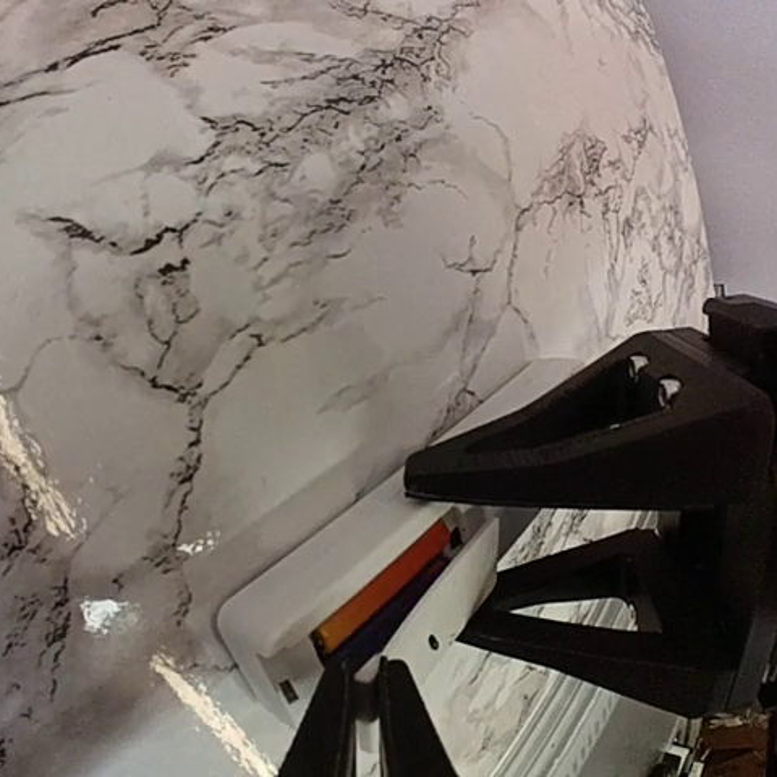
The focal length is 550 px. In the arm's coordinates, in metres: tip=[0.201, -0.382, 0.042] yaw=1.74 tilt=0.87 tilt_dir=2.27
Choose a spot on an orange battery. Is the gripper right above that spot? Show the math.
Orange battery: at (368, 602)
Spot straight below the gripper: (367, 684)
Gap right in the picture ≈ 0.013 m
Gap up in the picture ≈ 0.010 m
Picture right, in the arm's axes = (cos(yaw), sin(yaw)) = (cos(1.74), sin(1.74)) = (-0.168, 0.986)
Picture up, in the arm's axes = (-sin(yaw), cos(yaw)) = (-0.986, -0.168)
Move = gap right · picture right + gap up · picture up = 0.013 · (-0.168, 0.986) + 0.010 · (-0.986, -0.168) = (-0.012, 0.011) m
Target = tip + move = (0.201, -0.382) + (-0.012, 0.011) = (0.189, -0.371) m
Distance to move = √((-0.012)² + 0.011²) = 0.016 m
Lined up (within 0.02 m)? 0.016 < 0.02, so yes
